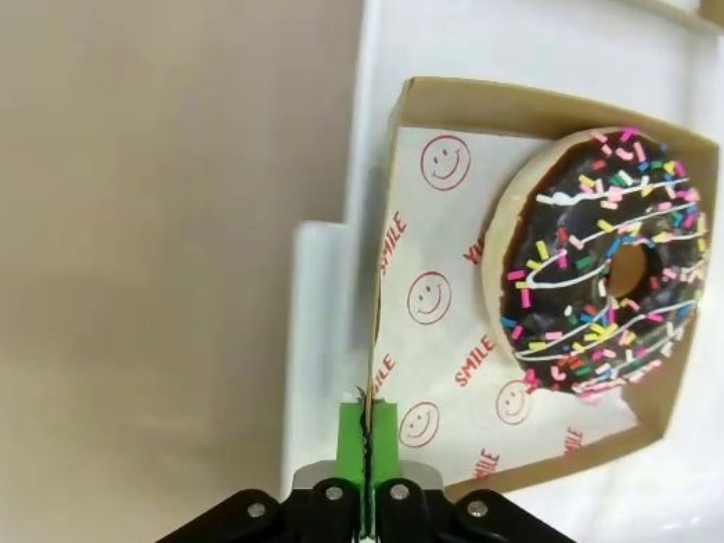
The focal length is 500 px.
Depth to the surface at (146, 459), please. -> 19.8 cm
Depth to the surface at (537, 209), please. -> 14.7 cm
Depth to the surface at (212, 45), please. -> 16.6 cm
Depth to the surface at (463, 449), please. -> 18.2 cm
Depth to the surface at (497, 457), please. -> 18.6 cm
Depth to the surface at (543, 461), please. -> 19.1 cm
